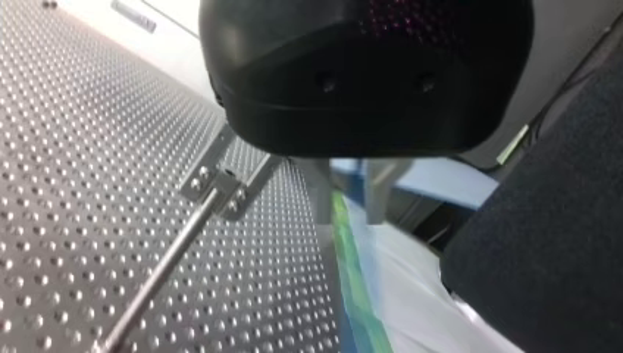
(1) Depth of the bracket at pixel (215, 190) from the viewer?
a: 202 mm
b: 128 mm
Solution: a
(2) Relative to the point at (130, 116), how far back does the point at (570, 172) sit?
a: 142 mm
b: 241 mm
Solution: b
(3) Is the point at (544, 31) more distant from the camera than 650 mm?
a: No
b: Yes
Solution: b
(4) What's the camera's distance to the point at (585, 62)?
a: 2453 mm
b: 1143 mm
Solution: b
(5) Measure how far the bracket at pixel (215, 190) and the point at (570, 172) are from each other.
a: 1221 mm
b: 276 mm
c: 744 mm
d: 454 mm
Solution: c
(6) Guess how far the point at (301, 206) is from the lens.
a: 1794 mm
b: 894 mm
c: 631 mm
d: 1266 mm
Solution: c
